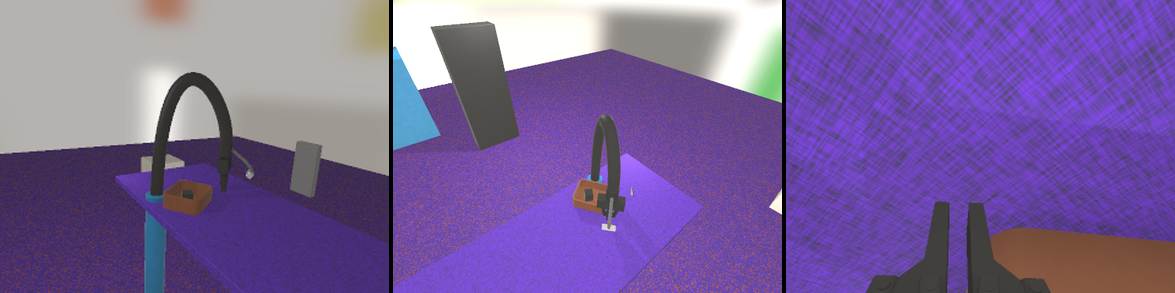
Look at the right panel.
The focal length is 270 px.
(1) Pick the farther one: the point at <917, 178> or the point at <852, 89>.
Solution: The point at <917, 178>.
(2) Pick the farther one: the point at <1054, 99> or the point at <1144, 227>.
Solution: The point at <1144, 227>.
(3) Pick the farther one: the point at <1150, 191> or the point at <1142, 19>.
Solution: The point at <1150, 191>.
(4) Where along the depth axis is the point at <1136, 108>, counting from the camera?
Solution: Roughly 5.2 inches.
